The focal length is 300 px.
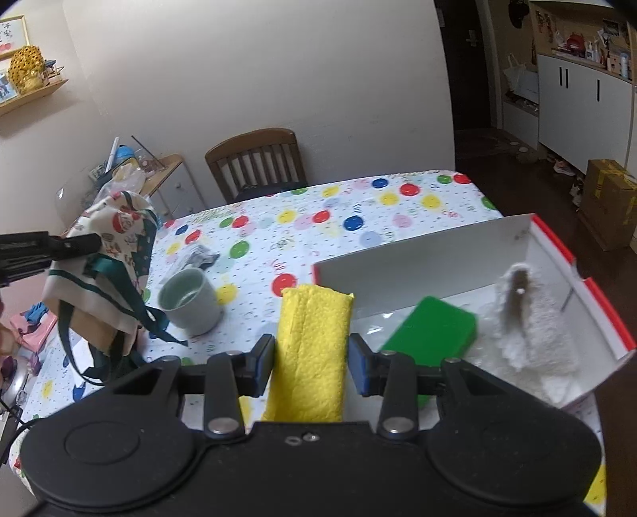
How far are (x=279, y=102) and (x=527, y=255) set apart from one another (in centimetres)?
113.4

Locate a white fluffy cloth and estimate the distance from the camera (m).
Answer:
[533,338], 0.205 m

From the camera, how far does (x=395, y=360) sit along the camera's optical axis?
0.091 meters

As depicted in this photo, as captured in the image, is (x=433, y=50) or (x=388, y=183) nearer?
(x=388, y=183)

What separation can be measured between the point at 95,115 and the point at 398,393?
5.366 feet

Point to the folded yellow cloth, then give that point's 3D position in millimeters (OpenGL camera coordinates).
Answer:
(312,350), at (0, -32, -119)

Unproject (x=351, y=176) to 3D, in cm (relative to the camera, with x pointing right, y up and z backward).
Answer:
(18.0, 44.4, -133.8)

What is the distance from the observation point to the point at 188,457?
0.145ft

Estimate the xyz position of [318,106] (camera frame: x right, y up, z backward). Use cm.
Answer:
(2.3, 69.6, -111.6)

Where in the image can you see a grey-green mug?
(191, 300)

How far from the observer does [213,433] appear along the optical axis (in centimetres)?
5.3

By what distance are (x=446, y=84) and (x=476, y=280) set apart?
1.123 meters

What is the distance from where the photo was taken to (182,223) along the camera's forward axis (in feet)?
2.409

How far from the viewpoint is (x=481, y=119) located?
2380 mm

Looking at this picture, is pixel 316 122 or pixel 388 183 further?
pixel 316 122

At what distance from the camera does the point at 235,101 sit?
109.1 centimetres

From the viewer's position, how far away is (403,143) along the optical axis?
121.4cm

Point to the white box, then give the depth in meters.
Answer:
(418,254), 0.312 meters

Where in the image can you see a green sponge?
[432,330]

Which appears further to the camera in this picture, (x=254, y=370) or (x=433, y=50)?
(x=433, y=50)

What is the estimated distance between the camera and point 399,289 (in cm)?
34.1

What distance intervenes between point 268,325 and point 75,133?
1.304 m
